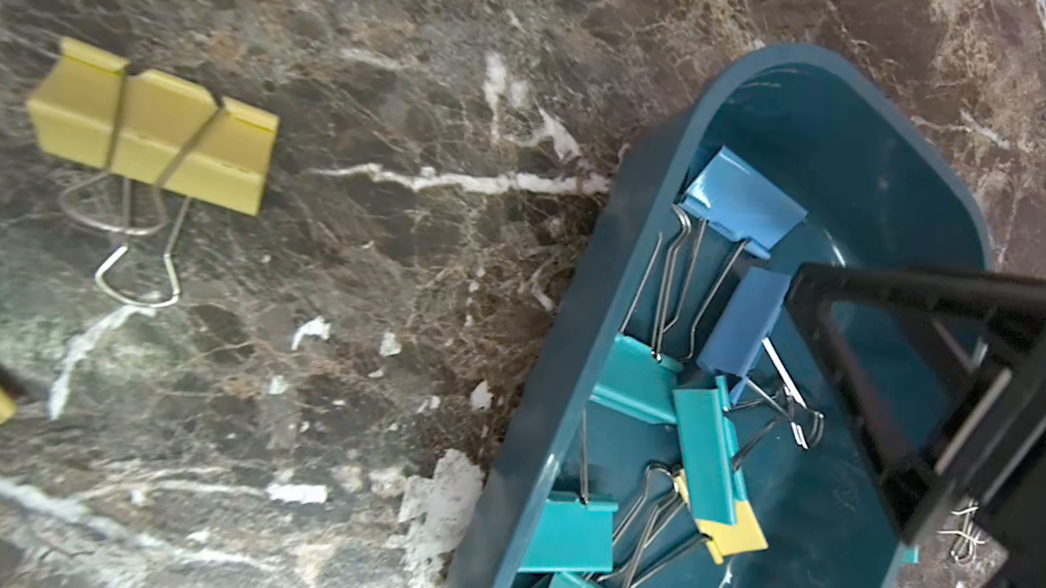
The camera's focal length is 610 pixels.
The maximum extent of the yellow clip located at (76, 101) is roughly one inch.
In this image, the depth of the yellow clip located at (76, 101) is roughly six inches.
